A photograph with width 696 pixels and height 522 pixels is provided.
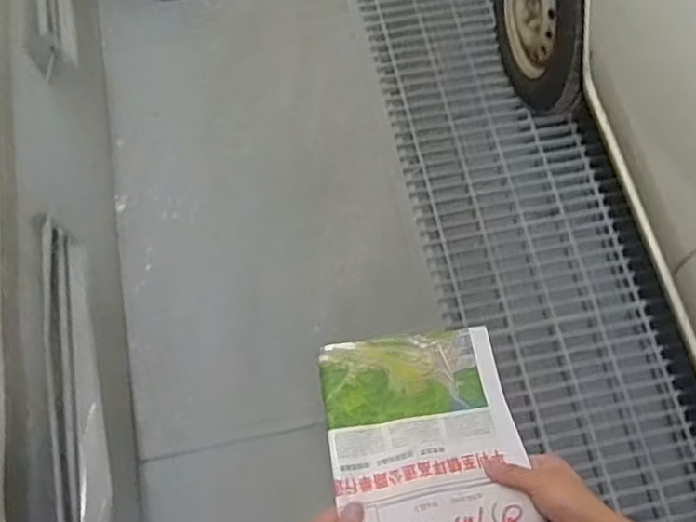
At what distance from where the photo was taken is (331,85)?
6.316ft

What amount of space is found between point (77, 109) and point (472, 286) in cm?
109.5

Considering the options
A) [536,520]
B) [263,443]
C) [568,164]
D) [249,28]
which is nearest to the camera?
[536,520]

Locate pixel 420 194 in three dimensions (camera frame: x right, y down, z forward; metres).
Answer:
(0.196, -0.179, 1.735)

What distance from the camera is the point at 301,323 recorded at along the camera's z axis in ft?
5.289

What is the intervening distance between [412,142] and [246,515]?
3.449 ft

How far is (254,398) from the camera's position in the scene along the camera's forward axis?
1.562 meters

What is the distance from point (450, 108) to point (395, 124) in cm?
18.2

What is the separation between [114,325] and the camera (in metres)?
1.573

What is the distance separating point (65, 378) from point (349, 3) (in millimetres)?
1412

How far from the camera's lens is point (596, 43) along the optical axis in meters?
1.306

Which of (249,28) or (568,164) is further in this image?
(249,28)

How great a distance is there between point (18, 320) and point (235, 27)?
128.4 centimetres

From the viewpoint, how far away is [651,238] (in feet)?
4.145

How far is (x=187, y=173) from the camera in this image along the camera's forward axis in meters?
1.818

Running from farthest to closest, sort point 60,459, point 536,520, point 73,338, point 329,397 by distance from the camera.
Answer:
point 73,338, point 60,459, point 329,397, point 536,520

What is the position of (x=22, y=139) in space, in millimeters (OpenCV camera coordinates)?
(-655, -244, 1337)

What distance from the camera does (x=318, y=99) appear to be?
191.5 cm

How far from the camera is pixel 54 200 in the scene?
4.661 ft

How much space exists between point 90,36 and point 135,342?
89.0 centimetres

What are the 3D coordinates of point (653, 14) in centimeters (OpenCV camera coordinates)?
(52.1, -41.8, 110.0)

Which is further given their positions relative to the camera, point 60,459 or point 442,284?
point 442,284

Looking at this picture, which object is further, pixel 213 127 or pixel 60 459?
pixel 213 127
